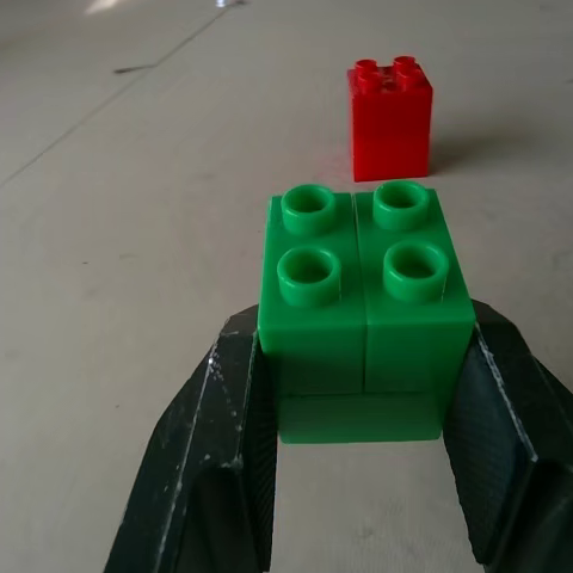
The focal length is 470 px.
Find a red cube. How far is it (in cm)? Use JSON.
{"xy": [390, 96], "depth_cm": 19.0}
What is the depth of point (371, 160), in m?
0.21
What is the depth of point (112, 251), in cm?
18.9
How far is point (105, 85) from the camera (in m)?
0.34
